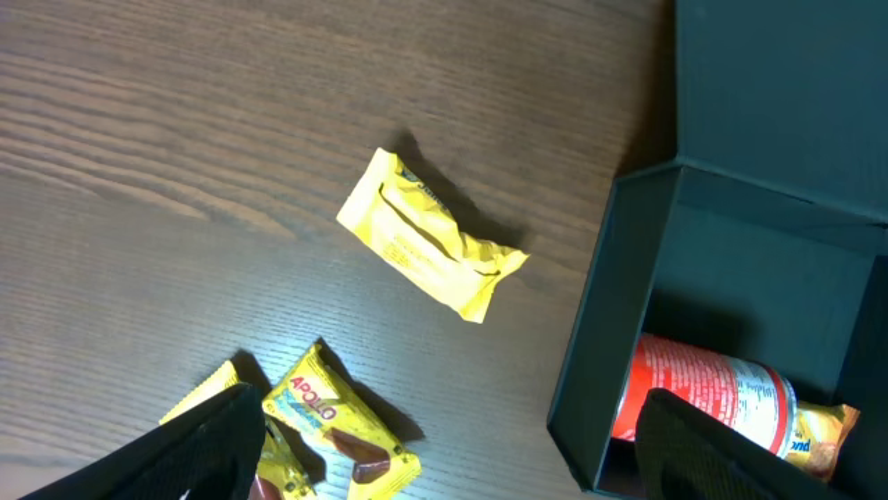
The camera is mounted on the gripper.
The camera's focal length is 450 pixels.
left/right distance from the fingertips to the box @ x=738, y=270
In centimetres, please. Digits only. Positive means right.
+20.5
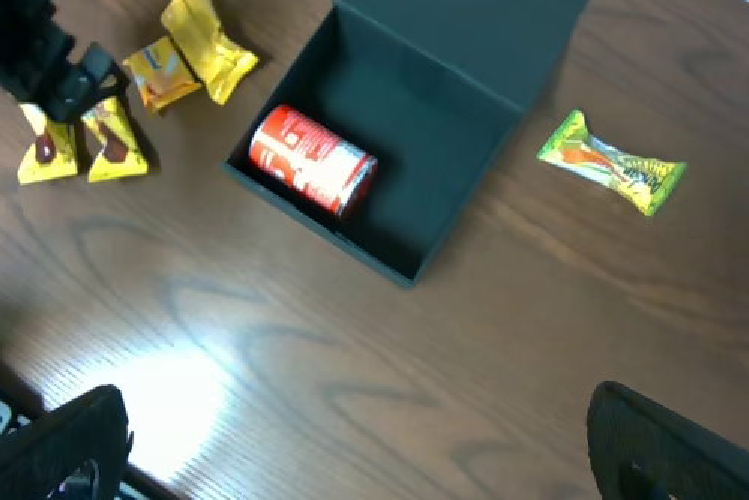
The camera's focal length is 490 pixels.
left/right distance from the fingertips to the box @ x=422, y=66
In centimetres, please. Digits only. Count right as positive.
+6.4
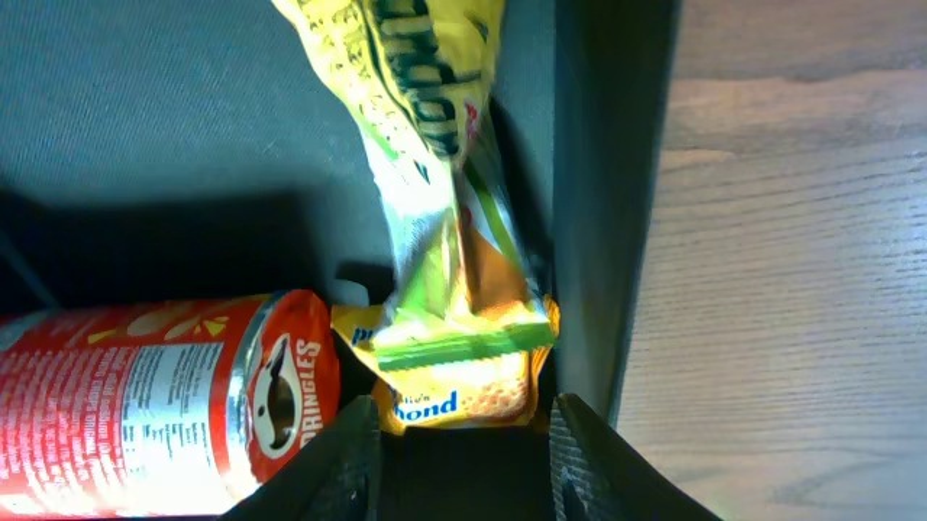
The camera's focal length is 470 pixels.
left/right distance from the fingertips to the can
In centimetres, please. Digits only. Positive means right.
-7.6
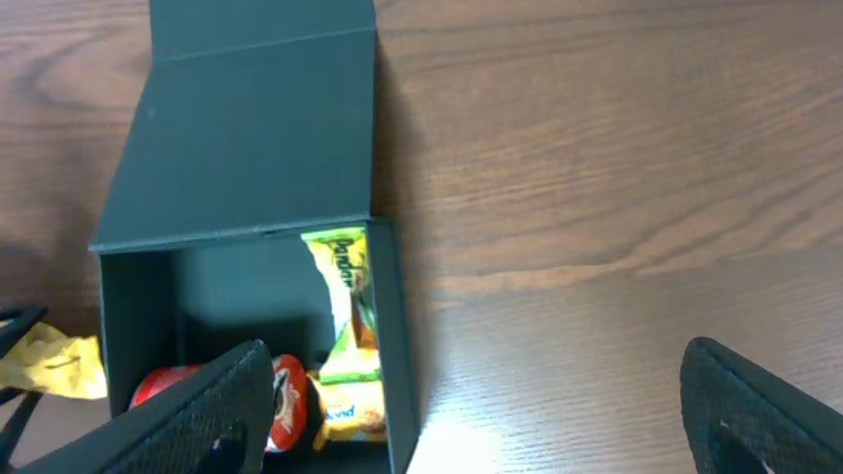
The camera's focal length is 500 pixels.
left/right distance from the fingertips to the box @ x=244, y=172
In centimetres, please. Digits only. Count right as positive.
-16.6
